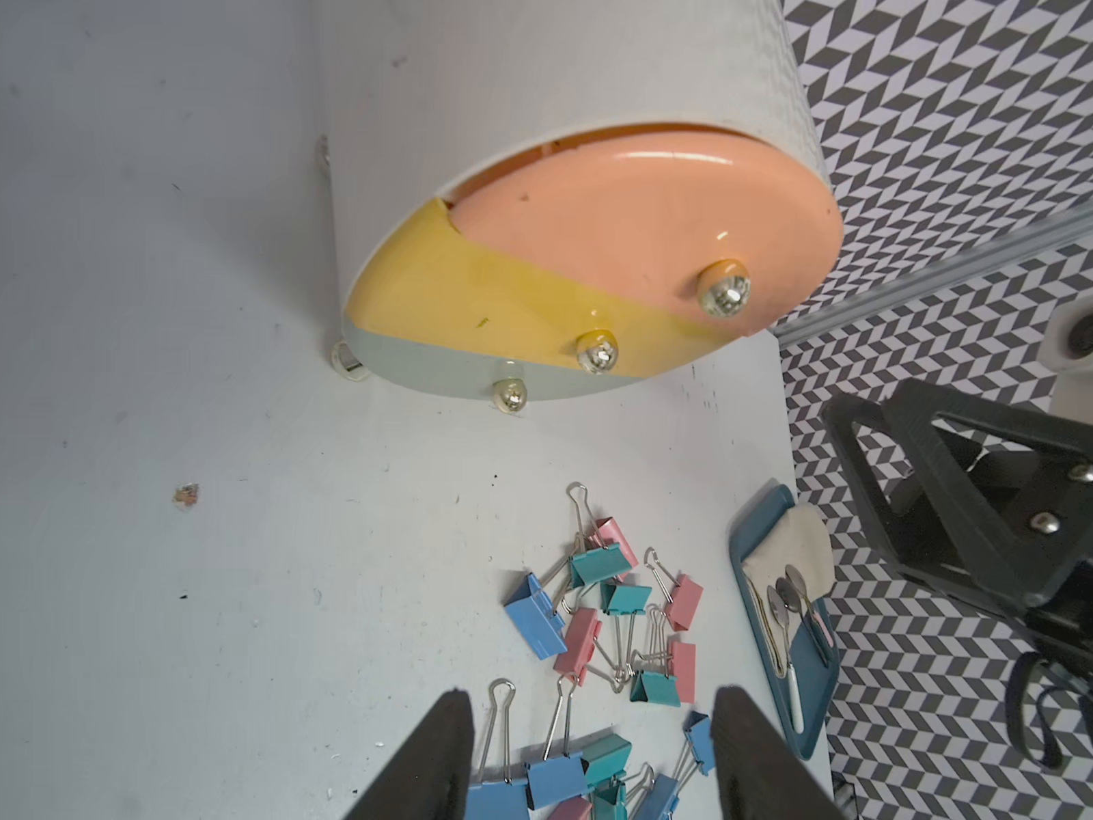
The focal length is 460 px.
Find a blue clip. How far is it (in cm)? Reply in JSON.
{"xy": [534, 616], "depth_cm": 33.4}
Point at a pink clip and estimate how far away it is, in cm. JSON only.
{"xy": [584, 627], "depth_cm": 37.3}
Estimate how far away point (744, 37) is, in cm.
15.2
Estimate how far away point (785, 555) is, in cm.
65.5
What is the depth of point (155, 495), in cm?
21.4
